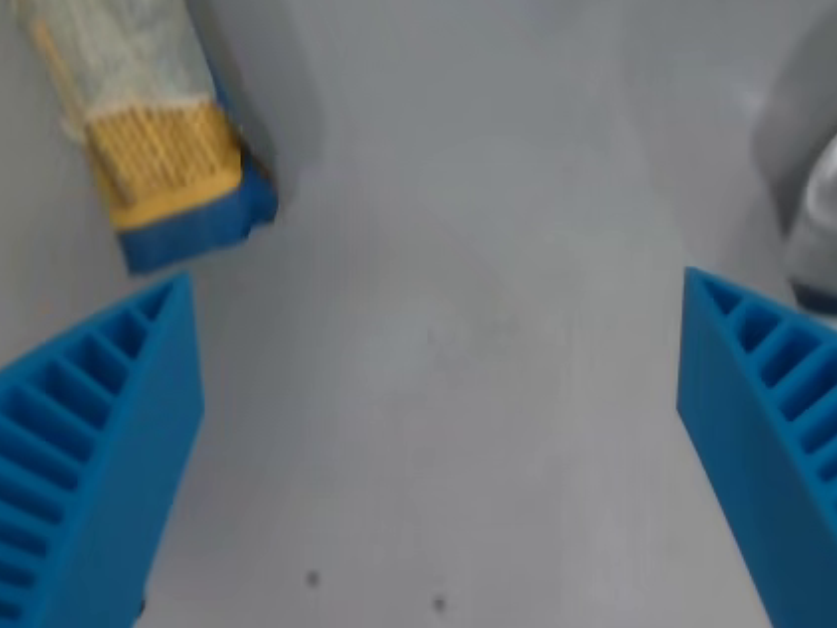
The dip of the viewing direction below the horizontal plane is 67°.
